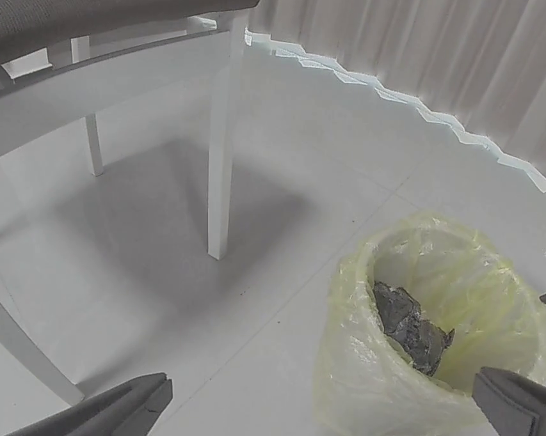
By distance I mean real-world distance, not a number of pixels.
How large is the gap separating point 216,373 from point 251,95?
0.96 meters

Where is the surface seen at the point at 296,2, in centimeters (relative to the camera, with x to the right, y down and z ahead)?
(9.6, -107.1, 146.8)

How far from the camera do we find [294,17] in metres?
1.52

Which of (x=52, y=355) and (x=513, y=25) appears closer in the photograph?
(x=52, y=355)

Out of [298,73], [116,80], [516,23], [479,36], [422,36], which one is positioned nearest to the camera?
[116,80]

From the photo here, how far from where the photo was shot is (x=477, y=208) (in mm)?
855

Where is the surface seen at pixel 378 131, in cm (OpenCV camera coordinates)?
(36.7, -30.6, 110.5)

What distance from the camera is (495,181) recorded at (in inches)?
39.20

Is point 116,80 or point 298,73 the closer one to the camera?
point 116,80

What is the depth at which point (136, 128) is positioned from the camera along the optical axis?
88.6 centimetres

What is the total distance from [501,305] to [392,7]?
1368mm

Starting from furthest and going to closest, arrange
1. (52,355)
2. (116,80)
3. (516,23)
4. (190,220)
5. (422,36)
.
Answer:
(422,36) > (516,23) > (190,220) > (52,355) > (116,80)

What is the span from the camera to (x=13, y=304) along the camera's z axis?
46.9cm

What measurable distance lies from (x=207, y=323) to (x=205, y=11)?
0.43 meters

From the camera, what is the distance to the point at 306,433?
15.73 inches

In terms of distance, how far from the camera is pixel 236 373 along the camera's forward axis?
0.46 meters

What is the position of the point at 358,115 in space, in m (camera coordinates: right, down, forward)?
(0.316, -0.386, 1.181)

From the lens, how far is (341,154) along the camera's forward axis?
940 mm

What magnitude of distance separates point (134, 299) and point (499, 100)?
139.0cm

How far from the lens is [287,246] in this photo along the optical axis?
2.142 feet

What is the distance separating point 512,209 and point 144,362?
42.02 inches

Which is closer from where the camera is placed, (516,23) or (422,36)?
(516,23)

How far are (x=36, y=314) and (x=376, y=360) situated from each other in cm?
51.3
